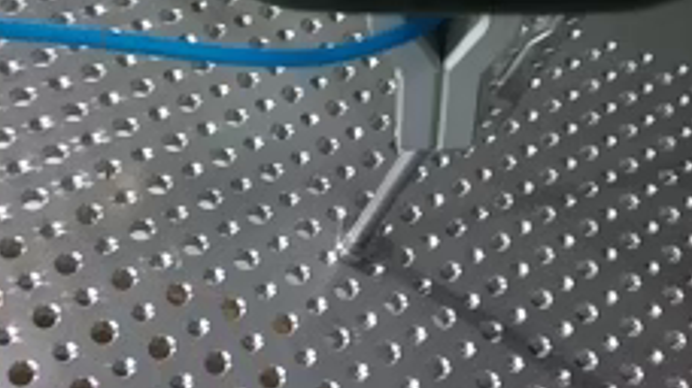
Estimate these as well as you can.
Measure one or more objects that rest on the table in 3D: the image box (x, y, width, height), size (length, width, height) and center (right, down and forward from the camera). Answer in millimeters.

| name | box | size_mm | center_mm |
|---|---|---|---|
| metal post | [340, 152, 91, 109] | [10, 8, 71] | [12, 6, 336] |

